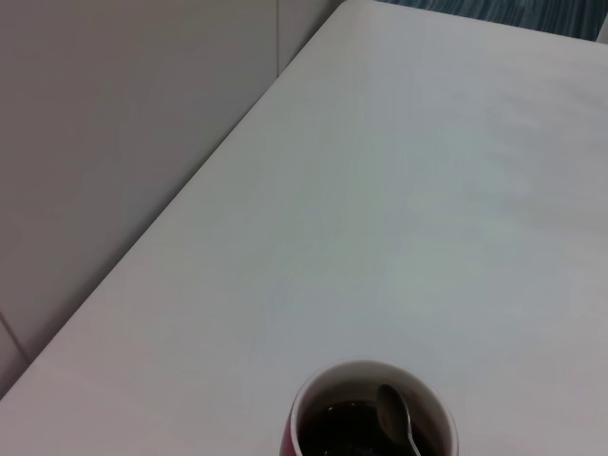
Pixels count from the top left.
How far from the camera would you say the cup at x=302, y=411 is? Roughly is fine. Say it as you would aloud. twelve inches
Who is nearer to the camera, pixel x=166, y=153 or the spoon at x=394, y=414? the spoon at x=394, y=414
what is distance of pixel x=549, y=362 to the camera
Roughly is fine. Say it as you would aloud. sixteen inches
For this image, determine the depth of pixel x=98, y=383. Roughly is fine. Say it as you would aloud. fifteen inches
